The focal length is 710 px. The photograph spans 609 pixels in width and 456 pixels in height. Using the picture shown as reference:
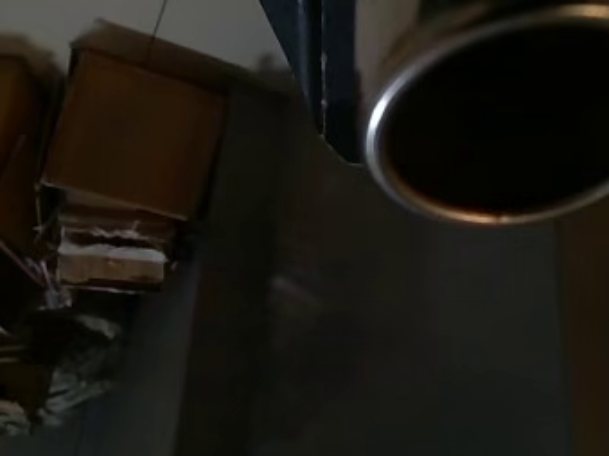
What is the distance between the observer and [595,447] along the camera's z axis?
0.34 metres

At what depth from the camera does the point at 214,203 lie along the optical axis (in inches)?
45.08

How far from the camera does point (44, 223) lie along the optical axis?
1.15m

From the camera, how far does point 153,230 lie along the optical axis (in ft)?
3.76

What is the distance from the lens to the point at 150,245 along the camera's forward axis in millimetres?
1152

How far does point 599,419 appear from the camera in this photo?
13.62 inches

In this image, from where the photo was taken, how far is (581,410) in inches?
13.60

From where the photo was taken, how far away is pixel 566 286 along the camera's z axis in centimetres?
37.5

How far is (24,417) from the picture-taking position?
1466mm
